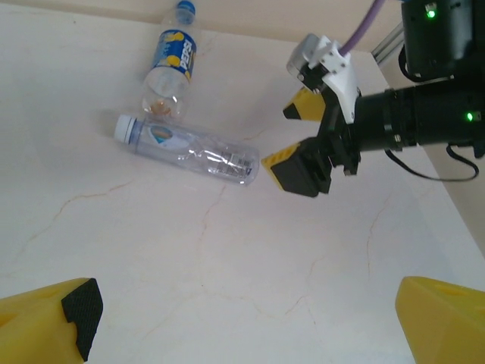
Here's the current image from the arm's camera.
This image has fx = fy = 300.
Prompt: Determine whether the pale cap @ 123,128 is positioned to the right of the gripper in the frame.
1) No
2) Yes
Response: 1

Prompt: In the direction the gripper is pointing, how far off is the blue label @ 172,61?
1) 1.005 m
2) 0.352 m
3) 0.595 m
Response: 2

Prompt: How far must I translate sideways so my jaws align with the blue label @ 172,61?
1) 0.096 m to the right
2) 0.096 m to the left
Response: 2

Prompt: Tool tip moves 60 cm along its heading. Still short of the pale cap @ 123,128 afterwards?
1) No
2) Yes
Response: 1

